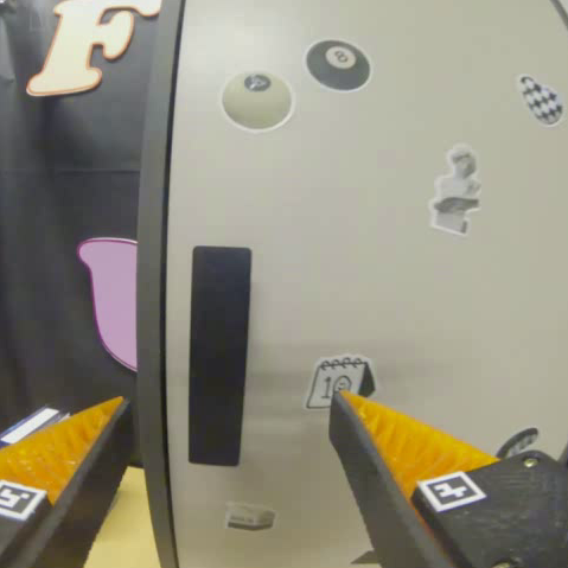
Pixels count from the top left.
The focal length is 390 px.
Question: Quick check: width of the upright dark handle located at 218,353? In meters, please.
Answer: Probably around 0.033 meters.

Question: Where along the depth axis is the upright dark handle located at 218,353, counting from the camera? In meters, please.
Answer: Its depth is about 0.214 meters.

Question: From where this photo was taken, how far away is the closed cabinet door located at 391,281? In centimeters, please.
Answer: The depth is 20.9 centimeters.

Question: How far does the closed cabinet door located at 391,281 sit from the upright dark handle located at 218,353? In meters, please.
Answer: Estimated: 0.110 meters.

